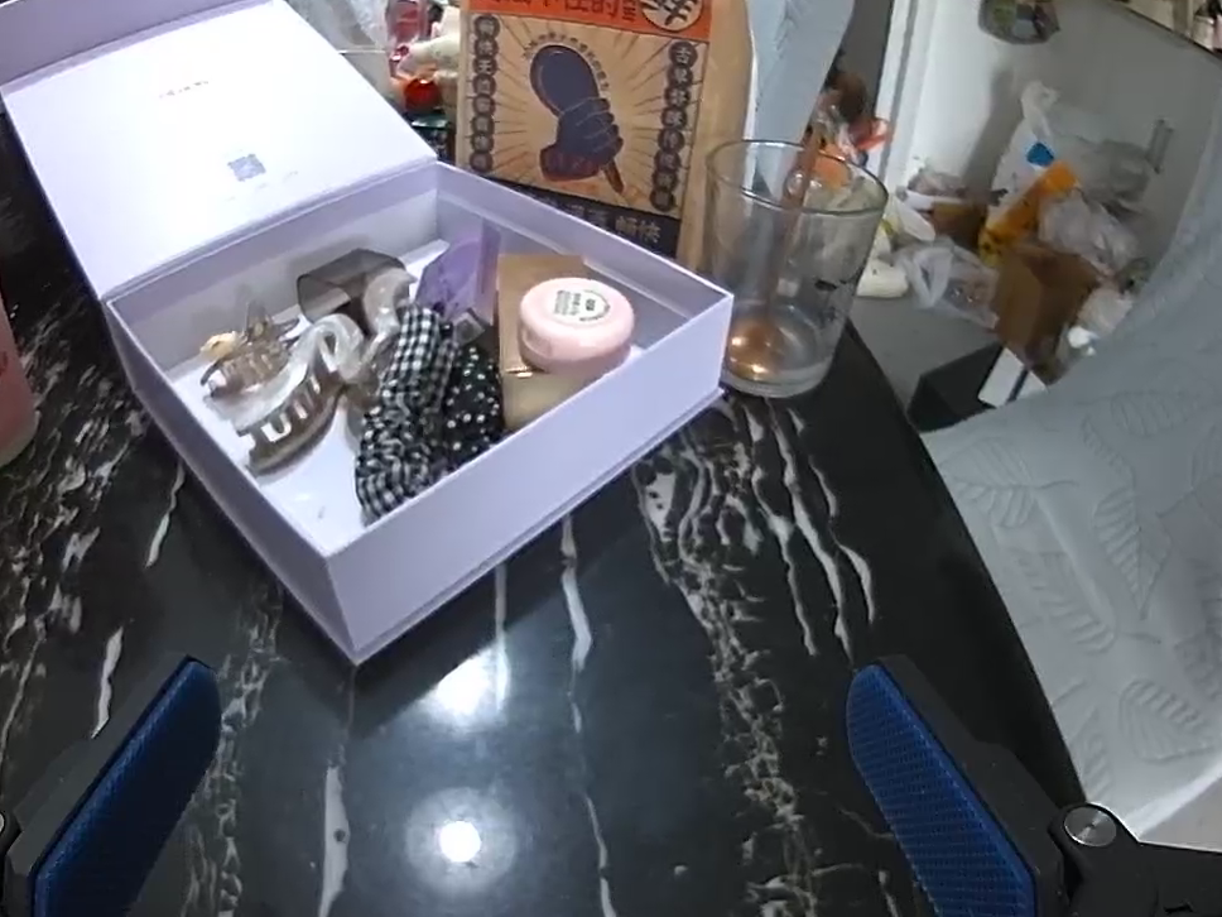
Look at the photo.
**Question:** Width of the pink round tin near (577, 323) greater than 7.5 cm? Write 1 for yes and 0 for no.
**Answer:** 0

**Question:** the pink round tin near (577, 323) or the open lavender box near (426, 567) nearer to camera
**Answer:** Should be the open lavender box.

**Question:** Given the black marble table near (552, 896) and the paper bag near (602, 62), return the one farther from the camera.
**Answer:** That's the paper bag.

